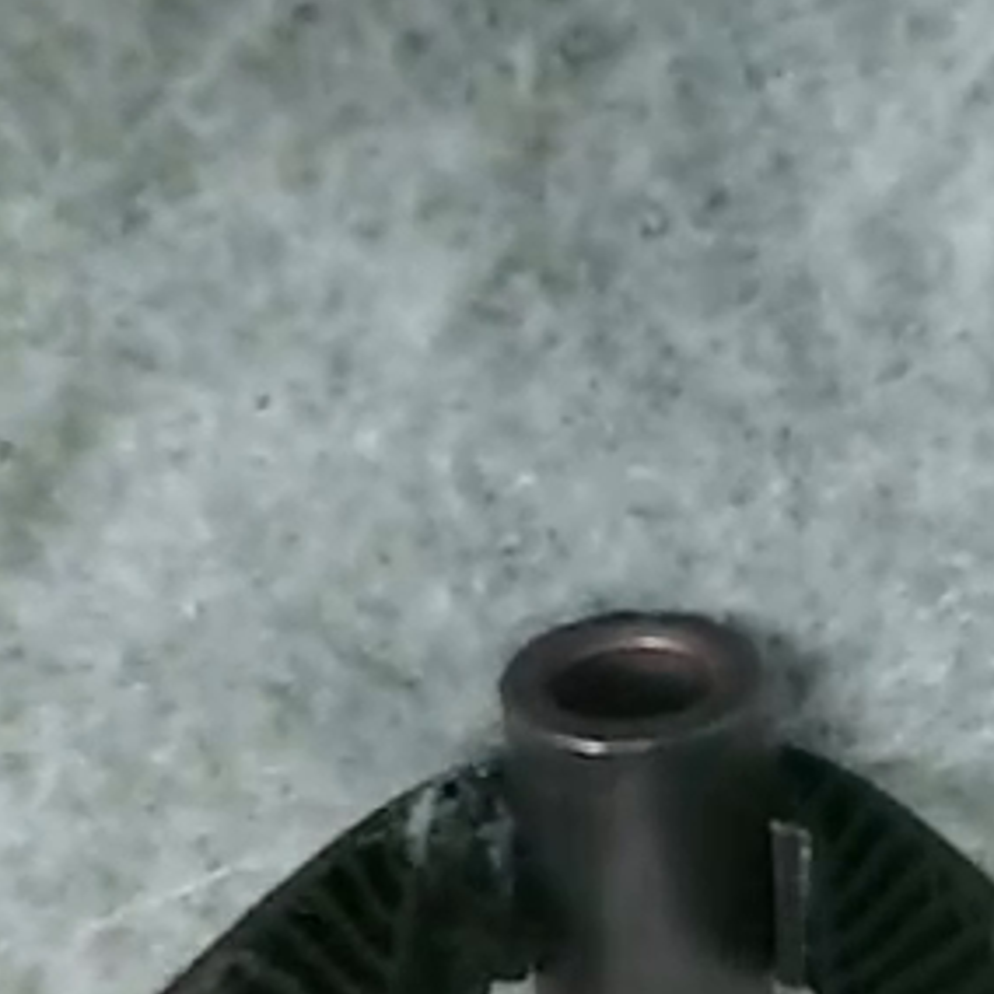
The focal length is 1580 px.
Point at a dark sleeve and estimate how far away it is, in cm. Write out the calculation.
Location: (638, 897)
Endpoints: (533, 875), (775, 866)
Size in the image = √((775 - 533)² + (875 - 866)²) = 242 px
Real size ≈ 1.7 cm
Depth = focal length · real size / size in the image = 1580 · 1.7 / 242 = 11.1 cm
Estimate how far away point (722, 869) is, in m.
0.108
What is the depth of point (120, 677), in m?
0.113
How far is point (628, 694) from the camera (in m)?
0.109
